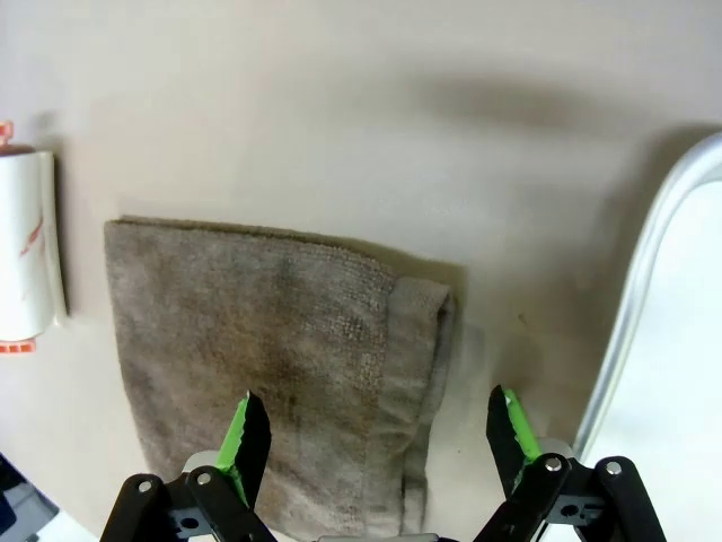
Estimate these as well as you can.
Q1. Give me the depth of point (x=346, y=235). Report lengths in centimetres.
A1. 14.5 centimetres

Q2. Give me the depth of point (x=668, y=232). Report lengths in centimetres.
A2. 10.5 centimetres

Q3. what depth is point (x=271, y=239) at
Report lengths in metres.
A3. 0.145 metres

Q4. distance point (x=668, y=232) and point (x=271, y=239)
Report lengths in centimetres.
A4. 13.6 centimetres

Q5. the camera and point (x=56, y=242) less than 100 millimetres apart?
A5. no

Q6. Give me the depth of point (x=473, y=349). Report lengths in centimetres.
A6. 14.2 centimetres

